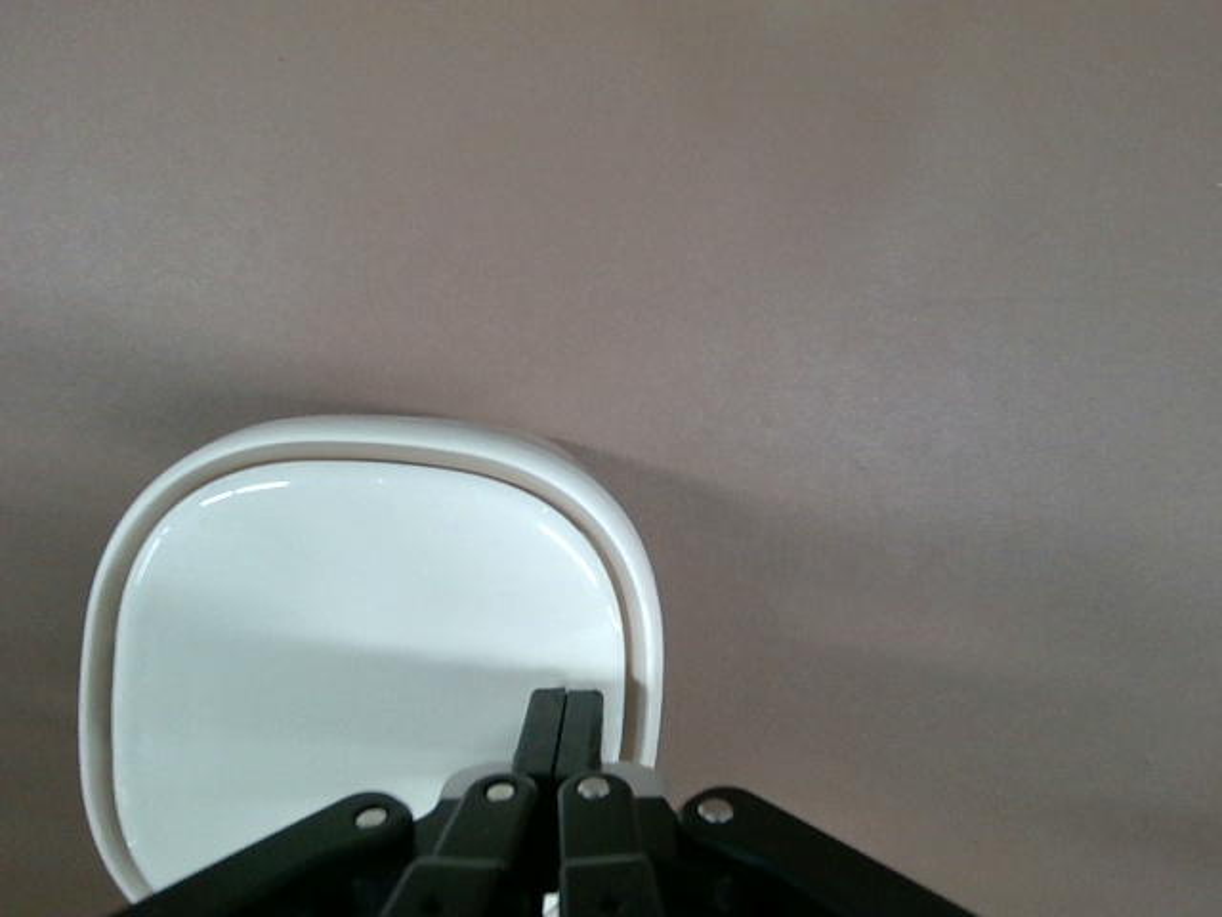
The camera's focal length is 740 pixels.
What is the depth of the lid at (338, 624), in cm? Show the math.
Physical size ≈ 13.0 cm
Endpoints: (83, 692), (639, 546)
Size in pixels = √((639 - 83)² + (692 - 546)²) = 575 px
Depth = focal length · physical size / size in pixels = 740 · 13.0 / 575 = 16.7 cm
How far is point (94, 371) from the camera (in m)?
0.279
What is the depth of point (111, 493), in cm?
28.3
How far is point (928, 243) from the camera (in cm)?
29.1
